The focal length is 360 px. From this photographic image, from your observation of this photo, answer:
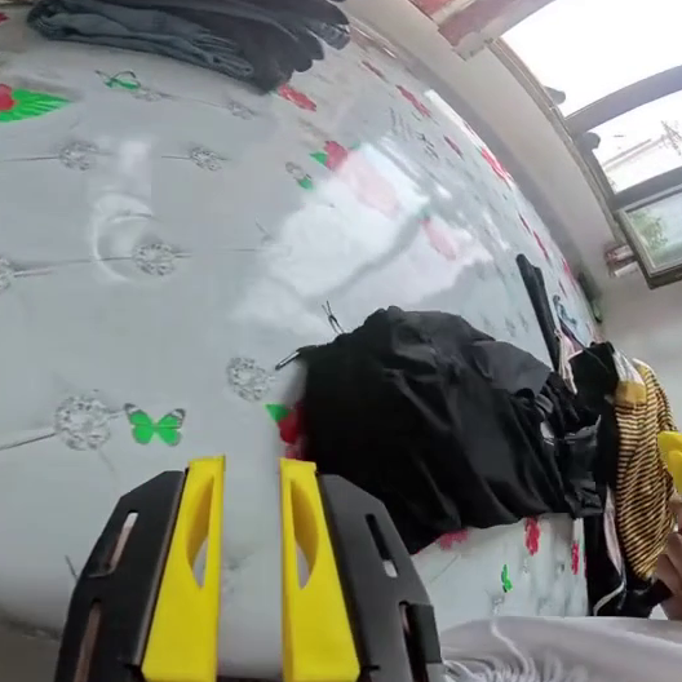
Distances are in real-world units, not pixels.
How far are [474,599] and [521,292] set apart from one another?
76.5cm

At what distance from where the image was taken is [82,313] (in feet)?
0.674

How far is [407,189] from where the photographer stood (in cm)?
66.2

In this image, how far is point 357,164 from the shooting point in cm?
57.2

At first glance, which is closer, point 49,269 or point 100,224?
point 49,269

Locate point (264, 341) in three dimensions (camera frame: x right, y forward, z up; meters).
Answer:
(-0.062, 0.297, 0.001)

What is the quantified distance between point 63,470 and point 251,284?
0.697ft

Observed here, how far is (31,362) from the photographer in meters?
0.168

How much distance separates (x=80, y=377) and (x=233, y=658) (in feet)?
0.705

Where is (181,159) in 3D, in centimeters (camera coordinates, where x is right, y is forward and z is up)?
(-14.4, 33.0, 19.1)

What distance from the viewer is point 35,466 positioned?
143 mm

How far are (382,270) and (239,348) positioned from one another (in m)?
0.250

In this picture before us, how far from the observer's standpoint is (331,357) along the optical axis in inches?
12.21

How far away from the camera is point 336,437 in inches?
11.13

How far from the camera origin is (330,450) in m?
0.282

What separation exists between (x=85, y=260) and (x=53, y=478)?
0.158 meters

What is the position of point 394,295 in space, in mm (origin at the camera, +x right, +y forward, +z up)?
(66, 462, 58)

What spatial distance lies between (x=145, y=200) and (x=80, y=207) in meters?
0.056

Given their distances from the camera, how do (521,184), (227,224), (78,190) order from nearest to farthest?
(78,190)
(227,224)
(521,184)

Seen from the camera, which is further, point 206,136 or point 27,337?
point 206,136

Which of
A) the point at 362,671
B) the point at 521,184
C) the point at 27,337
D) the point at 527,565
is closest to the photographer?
the point at 362,671

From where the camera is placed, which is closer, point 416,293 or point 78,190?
point 78,190

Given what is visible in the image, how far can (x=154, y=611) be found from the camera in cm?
5.1
